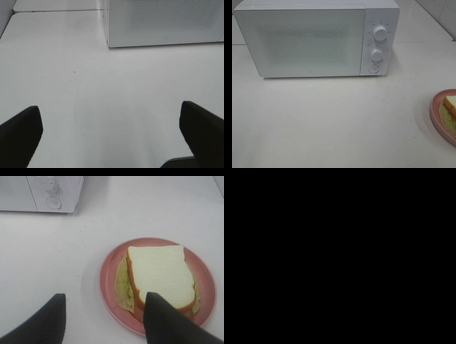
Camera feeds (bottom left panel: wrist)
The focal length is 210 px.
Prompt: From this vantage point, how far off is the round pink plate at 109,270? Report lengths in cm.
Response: approx. 41.5 cm

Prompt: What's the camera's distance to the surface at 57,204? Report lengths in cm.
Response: approx. 49.6 cm

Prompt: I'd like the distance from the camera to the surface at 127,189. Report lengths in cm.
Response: approx. 60.5 cm

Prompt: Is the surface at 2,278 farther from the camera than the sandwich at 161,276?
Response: yes

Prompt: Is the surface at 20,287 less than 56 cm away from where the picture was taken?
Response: yes

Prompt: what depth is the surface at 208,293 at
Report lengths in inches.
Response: approx. 15.1 in

